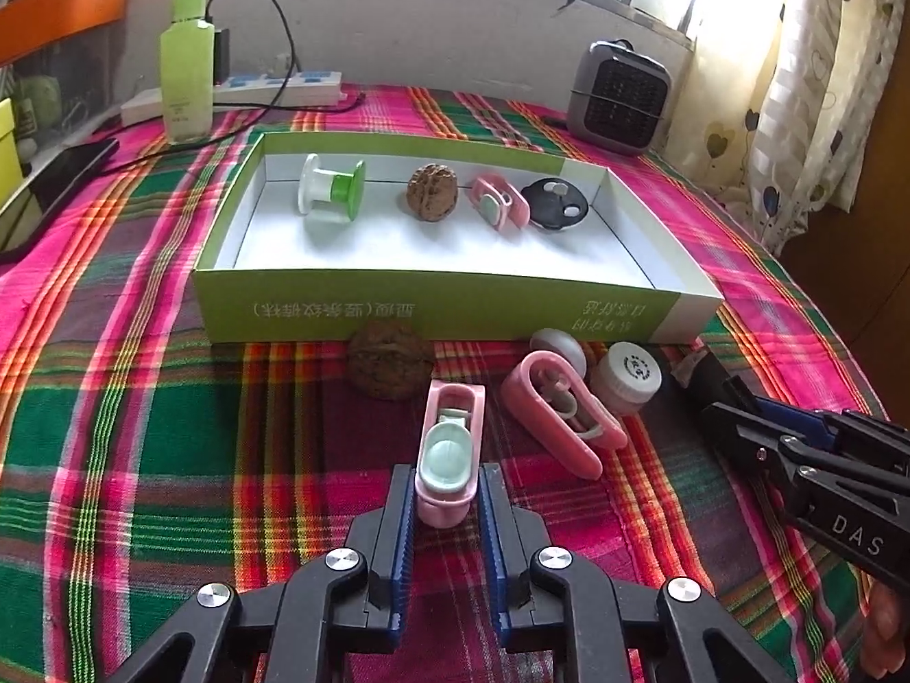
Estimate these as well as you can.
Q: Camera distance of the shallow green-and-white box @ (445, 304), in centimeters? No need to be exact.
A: About 16 cm
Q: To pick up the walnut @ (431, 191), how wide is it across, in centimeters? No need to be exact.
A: About 3 cm
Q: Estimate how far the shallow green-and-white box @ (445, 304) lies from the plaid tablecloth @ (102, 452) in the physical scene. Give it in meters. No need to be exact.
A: About 0.14 m
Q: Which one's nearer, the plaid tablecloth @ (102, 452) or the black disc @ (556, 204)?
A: The plaid tablecloth
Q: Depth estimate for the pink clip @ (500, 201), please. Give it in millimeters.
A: About 234 mm
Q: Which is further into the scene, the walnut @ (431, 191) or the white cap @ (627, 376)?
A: The walnut
